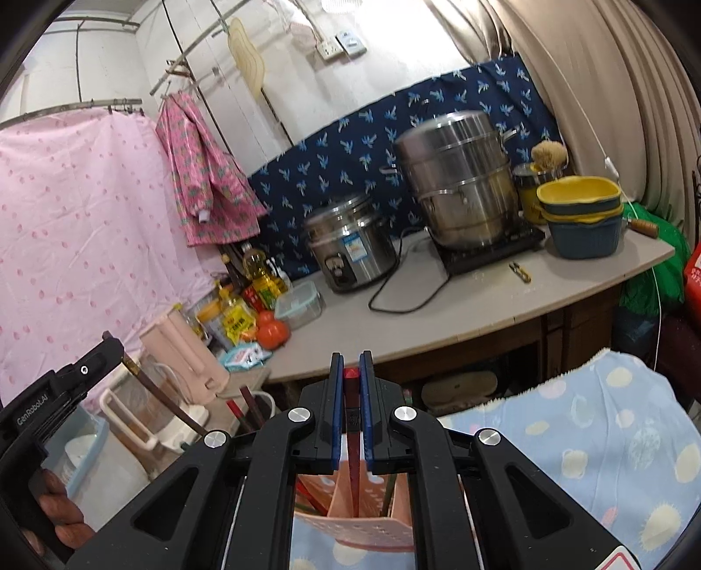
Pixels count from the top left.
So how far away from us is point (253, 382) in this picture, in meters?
0.585
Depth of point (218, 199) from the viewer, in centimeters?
92.0
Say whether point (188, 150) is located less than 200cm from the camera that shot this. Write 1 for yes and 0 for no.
1
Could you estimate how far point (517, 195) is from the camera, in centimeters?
57.0
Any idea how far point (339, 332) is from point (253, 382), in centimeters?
24.7
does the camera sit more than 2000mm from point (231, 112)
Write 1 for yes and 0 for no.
0
